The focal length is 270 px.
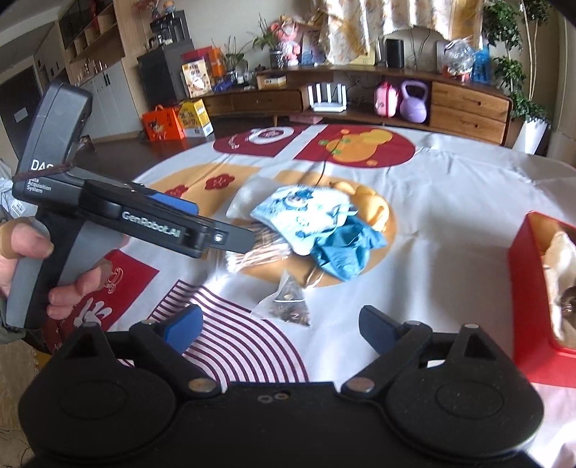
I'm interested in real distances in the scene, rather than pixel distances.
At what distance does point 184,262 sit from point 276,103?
1723 mm

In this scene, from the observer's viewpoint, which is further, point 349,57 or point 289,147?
point 349,57

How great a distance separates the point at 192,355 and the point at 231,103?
2051mm

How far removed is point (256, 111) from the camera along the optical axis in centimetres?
181.5

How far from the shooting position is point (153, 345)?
0.070 metres

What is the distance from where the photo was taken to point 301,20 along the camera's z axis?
1.383 metres

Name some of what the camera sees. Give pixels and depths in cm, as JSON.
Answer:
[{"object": "pyramid tea bag", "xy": [292, 306], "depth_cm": 23.2}, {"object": "mask", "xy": [306, 212], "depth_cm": 30.4}]

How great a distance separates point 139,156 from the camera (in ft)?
6.686

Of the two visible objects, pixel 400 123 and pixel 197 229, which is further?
pixel 400 123

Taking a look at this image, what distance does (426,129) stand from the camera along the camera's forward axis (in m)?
1.360

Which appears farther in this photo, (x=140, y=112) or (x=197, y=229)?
(x=140, y=112)

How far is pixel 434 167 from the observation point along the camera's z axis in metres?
0.405

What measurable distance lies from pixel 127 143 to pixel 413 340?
3.221 metres

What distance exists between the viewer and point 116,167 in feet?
6.605

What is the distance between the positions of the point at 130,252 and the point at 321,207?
0.910 feet

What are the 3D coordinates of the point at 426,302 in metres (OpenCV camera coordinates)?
(0.139, 0.055, 0.229)

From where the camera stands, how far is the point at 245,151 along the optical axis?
536 millimetres

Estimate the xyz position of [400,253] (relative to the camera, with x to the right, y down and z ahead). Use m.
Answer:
(0.131, 0.009, 0.278)
